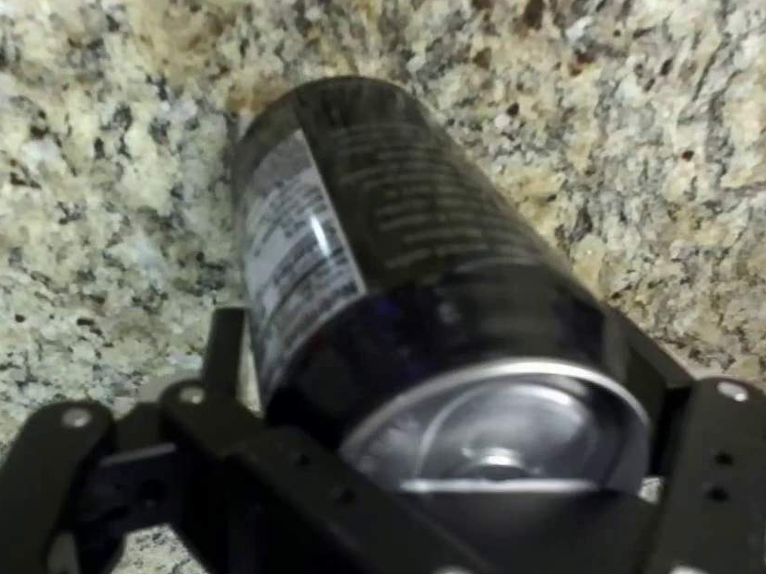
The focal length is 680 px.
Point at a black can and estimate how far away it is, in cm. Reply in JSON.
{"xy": [442, 355], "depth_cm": 9.8}
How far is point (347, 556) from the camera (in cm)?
7.5
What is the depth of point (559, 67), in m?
0.200
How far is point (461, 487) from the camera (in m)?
0.101
